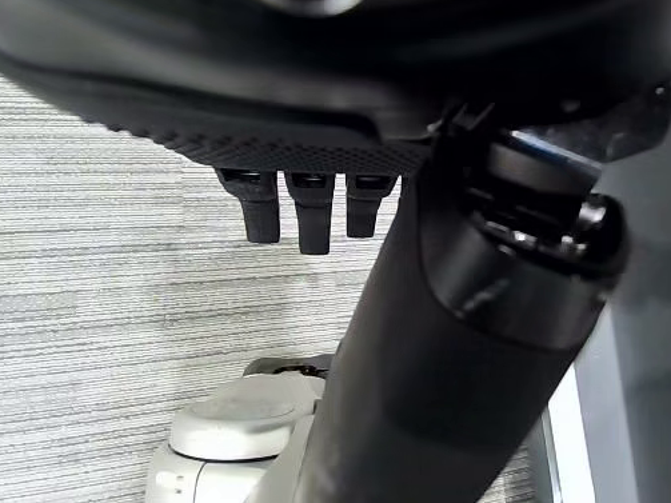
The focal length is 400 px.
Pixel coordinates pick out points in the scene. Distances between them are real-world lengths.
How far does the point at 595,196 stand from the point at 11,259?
2.132ft

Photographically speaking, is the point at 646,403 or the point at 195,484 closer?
the point at 195,484

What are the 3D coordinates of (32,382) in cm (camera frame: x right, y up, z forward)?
(-37.2, -16.1, 53.0)

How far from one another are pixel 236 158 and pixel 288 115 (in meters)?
0.025

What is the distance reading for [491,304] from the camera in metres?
0.060

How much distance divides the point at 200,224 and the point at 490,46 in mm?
562

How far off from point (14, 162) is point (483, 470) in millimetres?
661

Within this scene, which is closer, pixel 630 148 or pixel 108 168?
pixel 630 148

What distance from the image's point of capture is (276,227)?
17.5 centimetres

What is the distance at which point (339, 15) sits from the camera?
4.8 centimetres

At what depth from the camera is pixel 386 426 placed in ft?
0.260

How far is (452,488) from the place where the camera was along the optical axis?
0.081 meters

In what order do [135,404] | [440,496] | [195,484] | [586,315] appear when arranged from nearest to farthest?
[586,315] < [440,496] < [195,484] < [135,404]

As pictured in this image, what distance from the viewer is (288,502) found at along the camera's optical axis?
0.521 feet

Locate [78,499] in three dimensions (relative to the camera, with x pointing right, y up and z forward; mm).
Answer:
(-317, -307, 528)

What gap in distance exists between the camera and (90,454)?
53.3cm

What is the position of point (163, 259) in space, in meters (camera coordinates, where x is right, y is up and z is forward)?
(-0.229, -0.011, 0.562)

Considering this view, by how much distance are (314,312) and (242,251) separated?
0.134 meters

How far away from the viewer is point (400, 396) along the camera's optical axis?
0.245 ft

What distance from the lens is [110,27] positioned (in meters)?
0.050

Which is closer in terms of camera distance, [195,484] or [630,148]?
[630,148]

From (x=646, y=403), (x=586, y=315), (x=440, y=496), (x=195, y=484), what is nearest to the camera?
(x=586, y=315)
